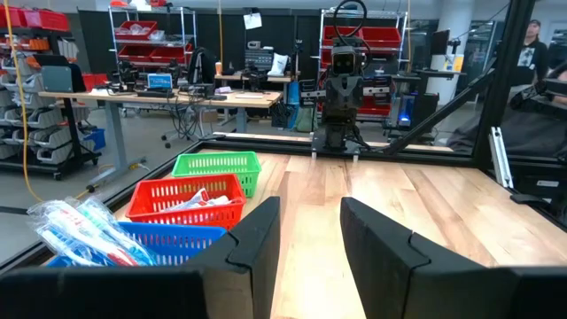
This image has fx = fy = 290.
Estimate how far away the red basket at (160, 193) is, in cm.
43.2
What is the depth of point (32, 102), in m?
2.32
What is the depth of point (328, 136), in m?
0.75
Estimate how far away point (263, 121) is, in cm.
386.7
